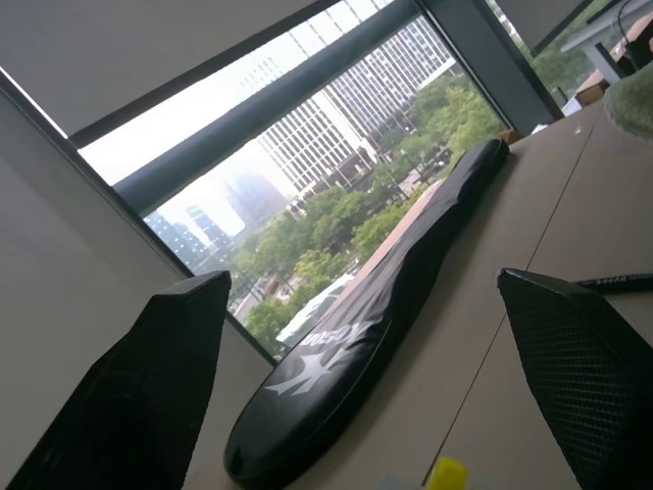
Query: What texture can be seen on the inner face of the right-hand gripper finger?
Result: It has a fine grid of small raised bumps or ridges.
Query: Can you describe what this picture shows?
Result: A gripper's two dark fingers frame a long black case with a pale logo lying on a light surface beside a window that looks out on trees and tall buildings.
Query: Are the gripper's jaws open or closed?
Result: Open
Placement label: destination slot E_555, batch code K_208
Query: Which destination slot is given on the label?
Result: E_555
Query: Depth-wise, the glossy black racket bag at (377,326) or the spot at (585,324): which comes first?
Result: the spot at (585,324)
